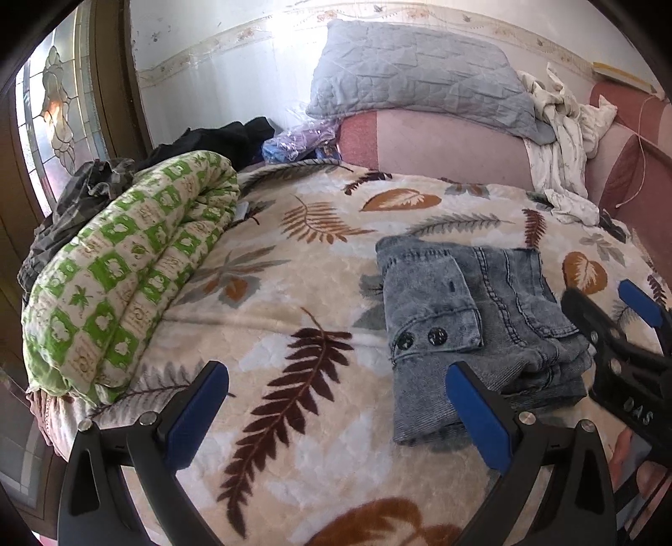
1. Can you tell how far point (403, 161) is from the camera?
56.2 centimeters
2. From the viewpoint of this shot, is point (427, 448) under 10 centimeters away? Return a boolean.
False
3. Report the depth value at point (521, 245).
36.0 centimeters
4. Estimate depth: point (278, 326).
26.6 centimeters
